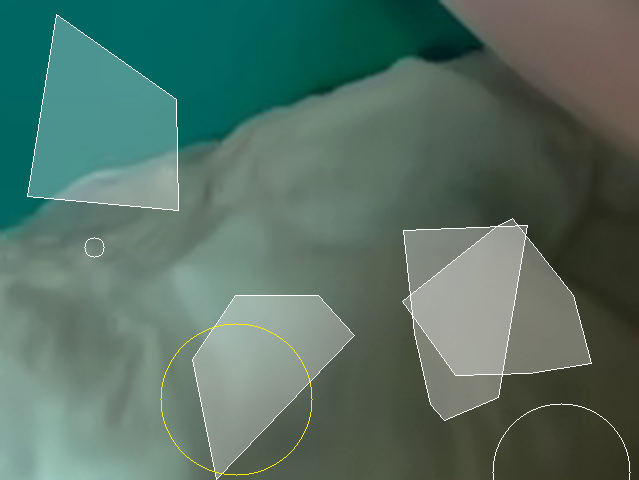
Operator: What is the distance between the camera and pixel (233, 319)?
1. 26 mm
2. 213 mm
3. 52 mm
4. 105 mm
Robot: 4.
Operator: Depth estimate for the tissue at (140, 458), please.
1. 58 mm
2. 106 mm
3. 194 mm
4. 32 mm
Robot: 2.
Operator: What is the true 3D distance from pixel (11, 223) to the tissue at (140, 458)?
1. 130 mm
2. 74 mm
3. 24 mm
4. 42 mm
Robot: 4.
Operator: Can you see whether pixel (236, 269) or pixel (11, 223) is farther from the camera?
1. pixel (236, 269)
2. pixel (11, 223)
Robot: 2.
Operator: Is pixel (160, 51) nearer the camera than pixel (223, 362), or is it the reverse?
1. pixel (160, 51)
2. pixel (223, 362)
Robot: 2.
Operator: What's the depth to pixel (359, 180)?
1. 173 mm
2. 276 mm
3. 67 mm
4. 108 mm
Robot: 4.
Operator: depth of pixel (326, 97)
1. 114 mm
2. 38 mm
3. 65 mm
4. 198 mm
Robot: 1.
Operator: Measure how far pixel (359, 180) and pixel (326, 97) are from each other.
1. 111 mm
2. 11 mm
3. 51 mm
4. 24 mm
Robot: 2.
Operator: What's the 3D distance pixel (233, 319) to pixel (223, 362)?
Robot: 4 mm
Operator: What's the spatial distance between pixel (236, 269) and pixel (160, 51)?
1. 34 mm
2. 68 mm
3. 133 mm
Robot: 1.
